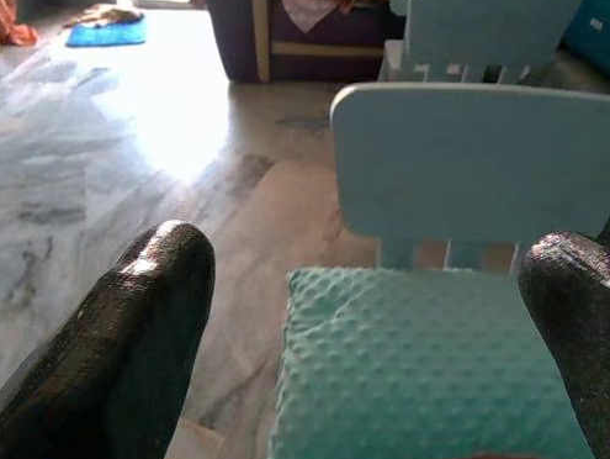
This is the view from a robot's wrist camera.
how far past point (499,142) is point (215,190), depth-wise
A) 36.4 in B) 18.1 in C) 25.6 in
A

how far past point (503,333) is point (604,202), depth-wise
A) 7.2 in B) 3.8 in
B

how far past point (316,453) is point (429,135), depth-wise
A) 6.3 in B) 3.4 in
B

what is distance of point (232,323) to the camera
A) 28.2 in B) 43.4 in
B

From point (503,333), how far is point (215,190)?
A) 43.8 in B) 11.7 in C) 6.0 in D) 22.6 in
A

